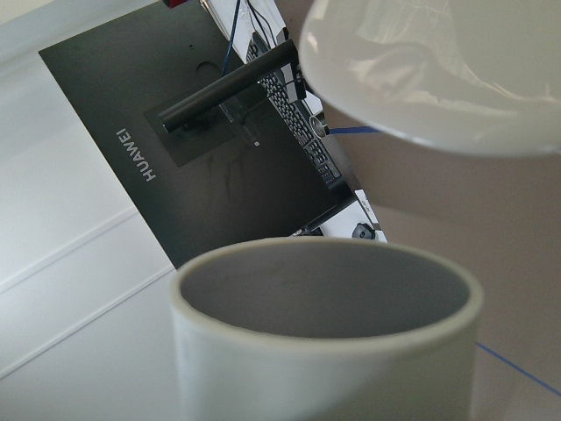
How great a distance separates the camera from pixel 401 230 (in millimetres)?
678

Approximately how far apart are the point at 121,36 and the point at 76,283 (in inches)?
79.50

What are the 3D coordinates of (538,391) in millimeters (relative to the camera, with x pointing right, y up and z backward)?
(379, -269, -594)

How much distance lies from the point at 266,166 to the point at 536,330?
0.488m

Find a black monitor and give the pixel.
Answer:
(175, 157)

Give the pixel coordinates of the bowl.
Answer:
[438, 79]

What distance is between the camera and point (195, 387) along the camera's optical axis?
0.082 meters

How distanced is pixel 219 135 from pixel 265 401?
71.2 cm

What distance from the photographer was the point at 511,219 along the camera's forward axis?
43.7 cm

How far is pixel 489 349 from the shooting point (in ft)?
2.145

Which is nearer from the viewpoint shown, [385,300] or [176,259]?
[385,300]

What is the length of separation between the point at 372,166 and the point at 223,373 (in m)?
0.591

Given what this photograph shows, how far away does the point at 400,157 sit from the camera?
556 millimetres

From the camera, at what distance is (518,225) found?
0.433m

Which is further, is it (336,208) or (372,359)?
(336,208)

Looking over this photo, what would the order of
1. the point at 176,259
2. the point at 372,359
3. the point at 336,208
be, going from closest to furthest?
the point at 372,359 → the point at 176,259 → the point at 336,208

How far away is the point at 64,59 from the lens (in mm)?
732

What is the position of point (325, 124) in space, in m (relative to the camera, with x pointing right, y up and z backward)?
(0.092, 0.176, -0.849)

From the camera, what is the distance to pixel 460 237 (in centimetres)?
54.1
